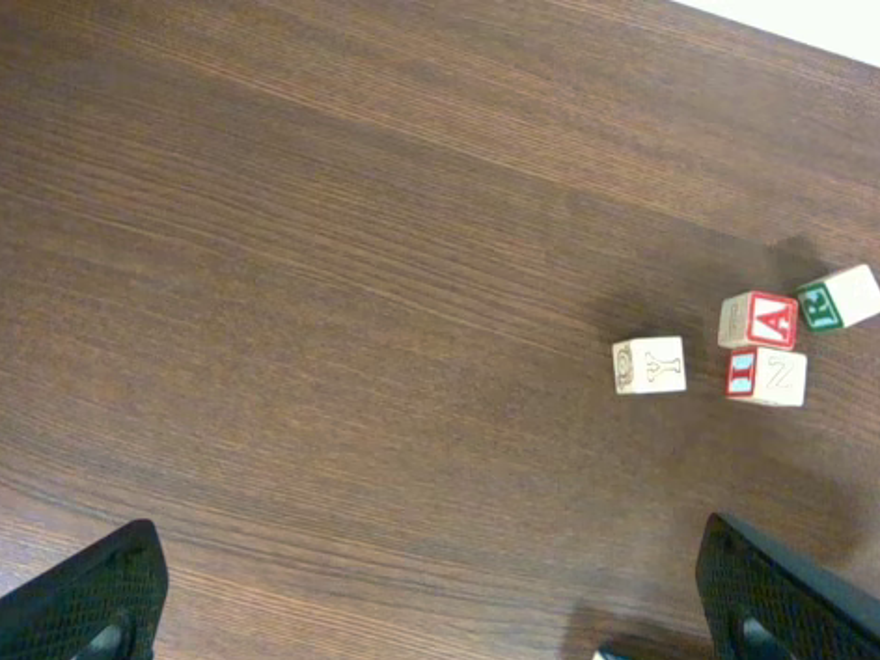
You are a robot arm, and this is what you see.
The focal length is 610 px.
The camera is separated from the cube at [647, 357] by 13.5 inches.
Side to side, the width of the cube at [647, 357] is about 1.5 inches.
